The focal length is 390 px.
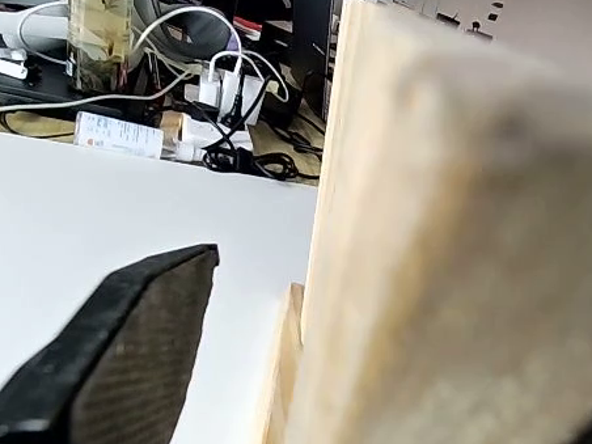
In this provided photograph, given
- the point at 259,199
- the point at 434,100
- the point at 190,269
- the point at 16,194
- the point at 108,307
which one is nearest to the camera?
the point at 434,100

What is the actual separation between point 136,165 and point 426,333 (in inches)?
18.71

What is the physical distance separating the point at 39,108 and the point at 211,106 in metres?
0.200

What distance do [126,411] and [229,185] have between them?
0.450m

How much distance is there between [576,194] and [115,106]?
58.3 centimetres

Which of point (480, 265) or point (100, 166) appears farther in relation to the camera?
point (100, 166)

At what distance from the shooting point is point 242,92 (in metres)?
0.590

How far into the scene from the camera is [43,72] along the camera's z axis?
0.549 metres

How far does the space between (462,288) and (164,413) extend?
59 millimetres

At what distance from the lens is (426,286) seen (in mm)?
42

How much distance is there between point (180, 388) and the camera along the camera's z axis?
8.0 cm

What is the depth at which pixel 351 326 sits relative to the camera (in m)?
0.049

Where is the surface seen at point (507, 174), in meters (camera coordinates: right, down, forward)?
(0.021, -0.005, 0.037)

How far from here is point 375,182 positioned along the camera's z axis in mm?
46

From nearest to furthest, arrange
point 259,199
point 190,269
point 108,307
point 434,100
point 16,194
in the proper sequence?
point 434,100, point 108,307, point 190,269, point 16,194, point 259,199

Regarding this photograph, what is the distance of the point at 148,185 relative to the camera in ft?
1.465

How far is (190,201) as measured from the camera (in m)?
0.446

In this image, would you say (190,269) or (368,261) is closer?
(368,261)

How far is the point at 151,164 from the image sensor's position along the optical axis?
0.482 meters

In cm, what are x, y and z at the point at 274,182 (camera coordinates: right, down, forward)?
(-2.8, -5.3, 54.5)

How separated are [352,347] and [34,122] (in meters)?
0.541

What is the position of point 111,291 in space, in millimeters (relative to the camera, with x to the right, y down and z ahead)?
(-30, 12, 69)
